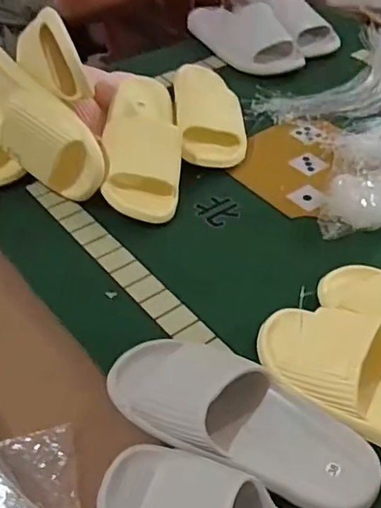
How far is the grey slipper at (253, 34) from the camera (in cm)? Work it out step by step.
Edge pixels: (188, 17), (304, 64)
Actual span across the view ≈ 22.9 cm
Span in pixels = √((304 - 188)² + (64 - 17)²) = 125 px
Focal length ≈ 550 px
Depth = focal length · actual span / span in pixels = 550 · 22.9 / 125 = 100.8 cm
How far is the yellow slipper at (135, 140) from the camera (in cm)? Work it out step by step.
Edge pixels: (143, 76), (143, 222)
Actual span across the view ≈ 20.3 cm
Span in pixels = 222 - 76 = 146 px
Depth = focal length · actual span / span in pixels = 550 · 20.3 / 146 = 76.5 cm
